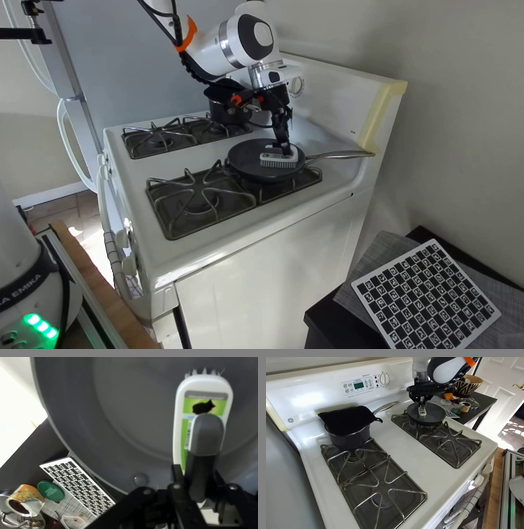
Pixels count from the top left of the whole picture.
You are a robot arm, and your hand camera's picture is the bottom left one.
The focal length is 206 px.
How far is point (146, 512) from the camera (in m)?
0.11
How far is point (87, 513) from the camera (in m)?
0.70
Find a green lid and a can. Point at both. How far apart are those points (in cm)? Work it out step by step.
Green lid: pixel (50, 491), depth ≈ 65.9 cm
Can: pixel (30, 491), depth ≈ 65.5 cm
Gap in the image plane ≈ 6.2 cm
Depth gap = 65.9 - 65.5 = 0.4 cm
Straight-line distance = sqrt(gap in the image plane^2 + depth gap^2) = sqrt(6.2^2 + 0.4^2) = 6.2 cm
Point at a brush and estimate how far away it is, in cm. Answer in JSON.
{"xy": [190, 404], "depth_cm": 15.0}
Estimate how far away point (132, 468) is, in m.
0.21
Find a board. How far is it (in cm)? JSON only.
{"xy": [78, 483], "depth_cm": 54.2}
